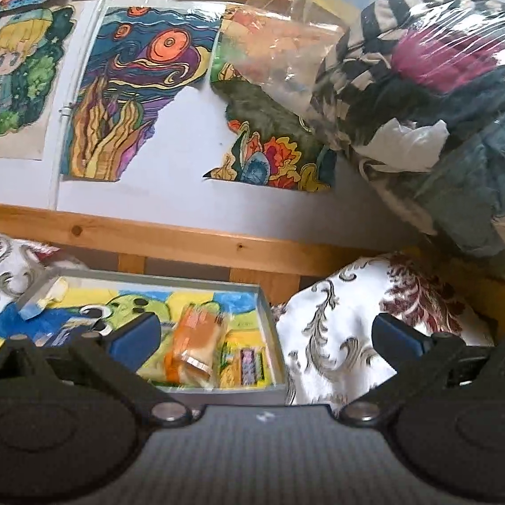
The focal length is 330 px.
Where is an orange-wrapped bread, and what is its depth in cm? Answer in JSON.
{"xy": [196, 345], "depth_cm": 32.1}
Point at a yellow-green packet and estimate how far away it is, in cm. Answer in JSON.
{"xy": [243, 365], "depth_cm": 35.1}
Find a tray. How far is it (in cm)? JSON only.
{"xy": [266, 316], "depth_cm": 45.4}
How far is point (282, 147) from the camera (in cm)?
59.9
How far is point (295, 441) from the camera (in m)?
0.05
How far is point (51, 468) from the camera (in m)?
0.03
